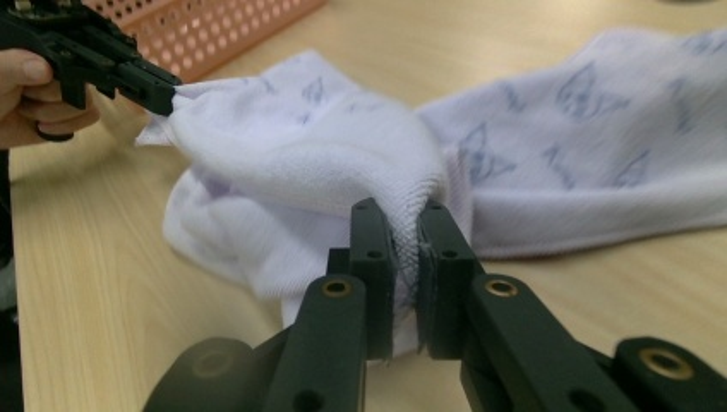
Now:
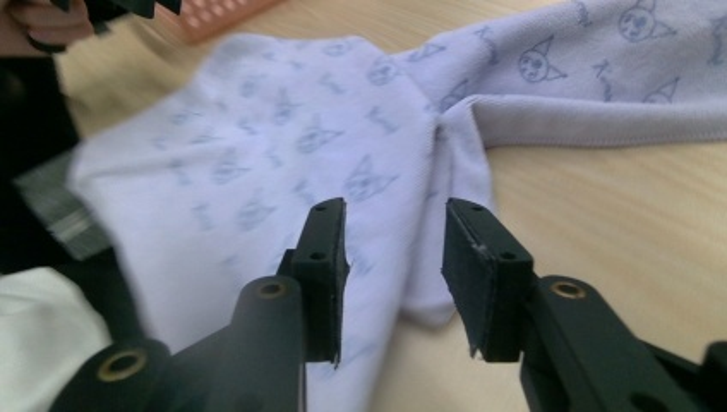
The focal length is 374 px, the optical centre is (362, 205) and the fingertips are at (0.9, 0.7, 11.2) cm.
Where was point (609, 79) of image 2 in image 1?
[564, 166]
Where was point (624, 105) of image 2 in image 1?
[587, 192]
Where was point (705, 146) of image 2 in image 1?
[690, 239]
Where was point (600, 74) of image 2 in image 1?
[553, 162]
